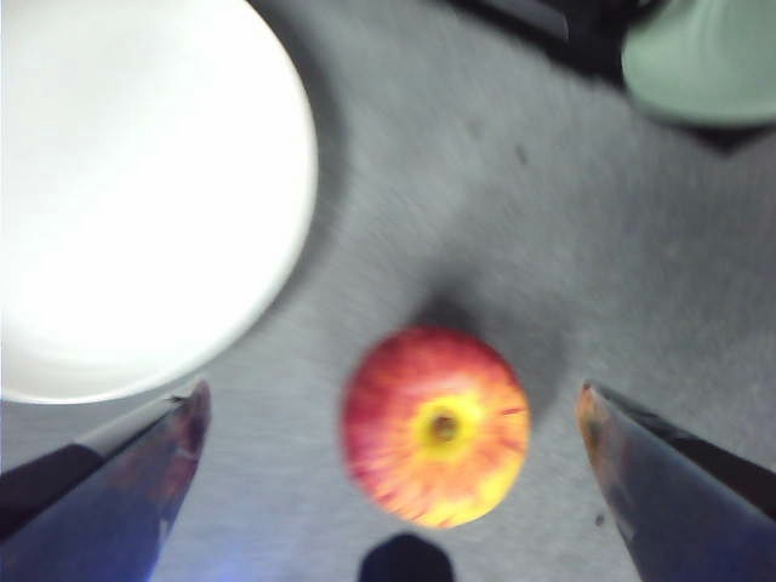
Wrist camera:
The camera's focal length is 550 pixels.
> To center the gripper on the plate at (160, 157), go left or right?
Left, no doubt.
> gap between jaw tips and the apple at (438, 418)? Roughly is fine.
The gap is 2 inches.
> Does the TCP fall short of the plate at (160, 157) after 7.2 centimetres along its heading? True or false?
True.
